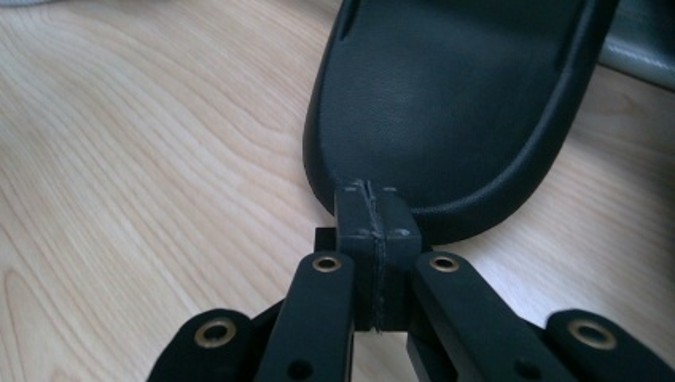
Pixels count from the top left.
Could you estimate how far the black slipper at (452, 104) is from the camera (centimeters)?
About 10.5 centimeters
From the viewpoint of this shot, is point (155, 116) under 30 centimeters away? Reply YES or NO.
YES
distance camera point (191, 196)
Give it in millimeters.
About 154 millimeters
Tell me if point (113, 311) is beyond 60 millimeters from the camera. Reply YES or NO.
YES
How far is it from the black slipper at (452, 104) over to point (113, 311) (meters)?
About 0.147 meters
